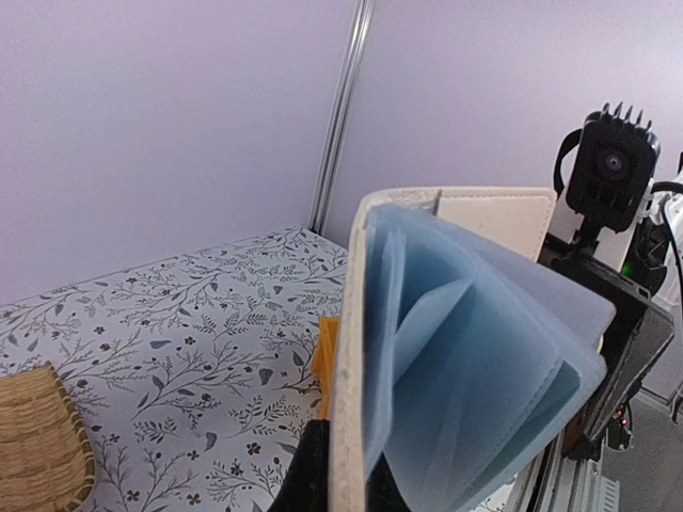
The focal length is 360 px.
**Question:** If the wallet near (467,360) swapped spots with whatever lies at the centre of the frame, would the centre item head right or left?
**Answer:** right

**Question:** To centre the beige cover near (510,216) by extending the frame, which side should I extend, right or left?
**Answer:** right

